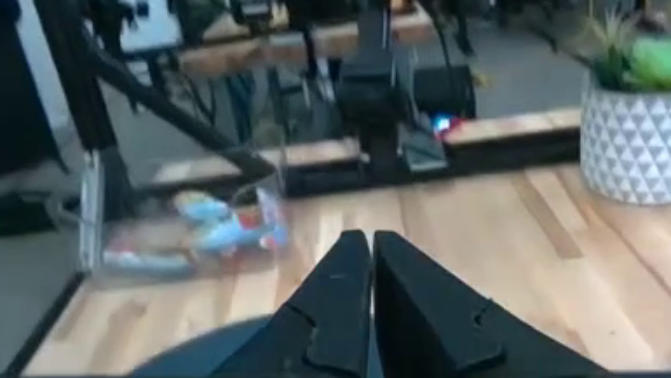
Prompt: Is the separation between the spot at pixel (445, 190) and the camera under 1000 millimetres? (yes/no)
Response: Yes

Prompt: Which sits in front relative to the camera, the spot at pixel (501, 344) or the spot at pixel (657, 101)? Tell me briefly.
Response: Pretty sure it's the spot at pixel (501, 344).

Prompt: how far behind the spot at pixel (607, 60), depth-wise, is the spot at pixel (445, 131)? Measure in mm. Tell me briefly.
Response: Something like 228 millimetres.

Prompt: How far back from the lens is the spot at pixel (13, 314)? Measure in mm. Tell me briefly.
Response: Estimated at 2088 millimetres.

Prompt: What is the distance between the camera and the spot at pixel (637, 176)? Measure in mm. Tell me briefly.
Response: The spot at pixel (637, 176) sits about 608 millimetres away.

